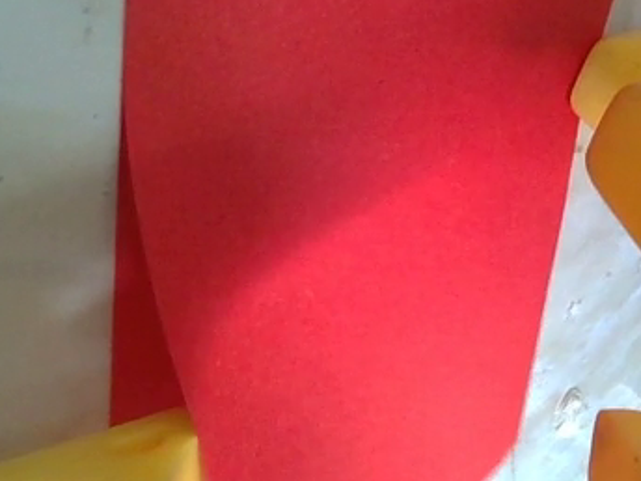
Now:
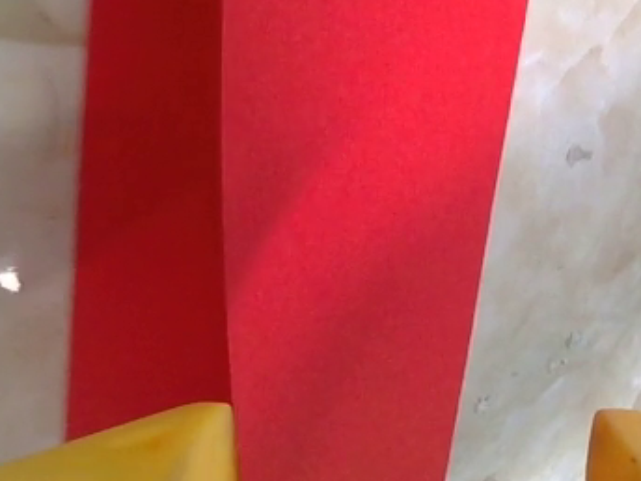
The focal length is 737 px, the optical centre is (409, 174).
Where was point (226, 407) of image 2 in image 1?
on the gripper
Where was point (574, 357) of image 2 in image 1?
out of view
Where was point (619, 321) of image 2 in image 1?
out of view
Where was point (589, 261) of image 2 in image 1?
out of view
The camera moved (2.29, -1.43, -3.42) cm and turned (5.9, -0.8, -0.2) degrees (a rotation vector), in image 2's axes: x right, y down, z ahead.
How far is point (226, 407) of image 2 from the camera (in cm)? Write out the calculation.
In image 1: it moves with the camera, so can't triangulate
Depth ≈ 8.9 cm
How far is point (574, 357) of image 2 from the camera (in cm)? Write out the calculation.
In image 1: out of view, so can't triangulate
Depth ≈ 25.1 cm
